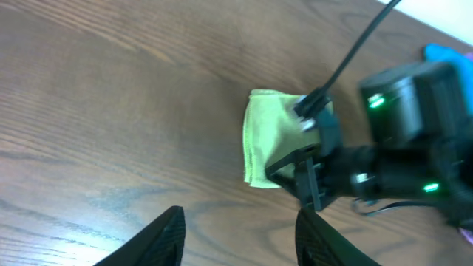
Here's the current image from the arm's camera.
how much further forward from the fingertips to the cloth located at (275,137)
A: 194 mm B: 136 mm C: 277 mm
=> C: 277 mm
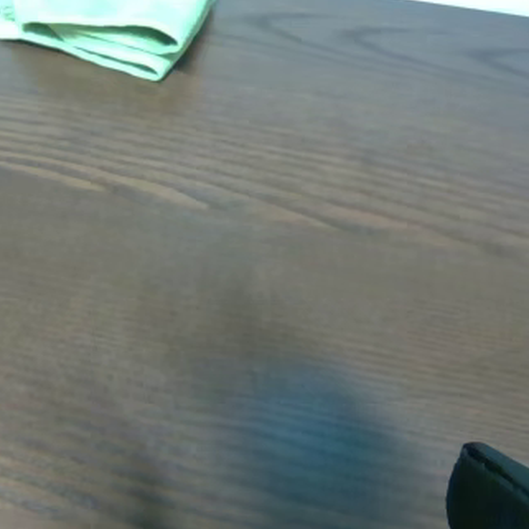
how much further forward from the fingertips to the cloth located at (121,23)
A: 535 mm B: 353 mm
=> B: 353 mm
